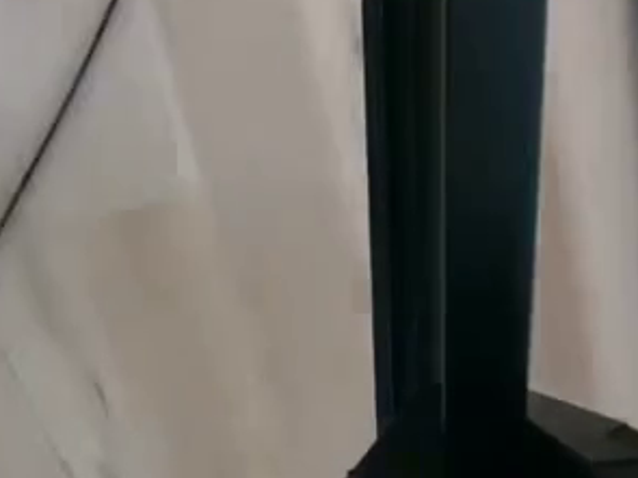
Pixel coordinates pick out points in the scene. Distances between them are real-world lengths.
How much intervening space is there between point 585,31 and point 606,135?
0.039 metres

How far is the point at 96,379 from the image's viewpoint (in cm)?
20.4

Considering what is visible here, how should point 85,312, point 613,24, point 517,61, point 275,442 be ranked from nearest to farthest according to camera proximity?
point 517,61
point 85,312
point 275,442
point 613,24

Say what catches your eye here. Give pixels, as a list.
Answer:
- narrow black strip (429, 156)

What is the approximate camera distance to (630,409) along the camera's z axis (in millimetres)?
273

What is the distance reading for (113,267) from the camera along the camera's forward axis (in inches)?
8.04

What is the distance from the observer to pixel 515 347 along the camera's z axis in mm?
74

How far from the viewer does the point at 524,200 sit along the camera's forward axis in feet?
0.231

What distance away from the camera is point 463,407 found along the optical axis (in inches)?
3.00

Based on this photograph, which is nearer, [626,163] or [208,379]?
[208,379]

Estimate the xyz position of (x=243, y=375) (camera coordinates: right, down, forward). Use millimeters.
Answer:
(-23, 43, 219)

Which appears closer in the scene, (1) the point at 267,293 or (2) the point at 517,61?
(2) the point at 517,61

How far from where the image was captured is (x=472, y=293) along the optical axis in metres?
0.073

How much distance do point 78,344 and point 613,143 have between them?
0.657 ft

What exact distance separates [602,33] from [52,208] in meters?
0.198

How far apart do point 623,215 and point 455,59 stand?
225 millimetres

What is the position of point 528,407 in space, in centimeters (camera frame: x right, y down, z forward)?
(2.5, 2.0, 7.9)

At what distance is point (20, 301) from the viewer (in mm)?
197
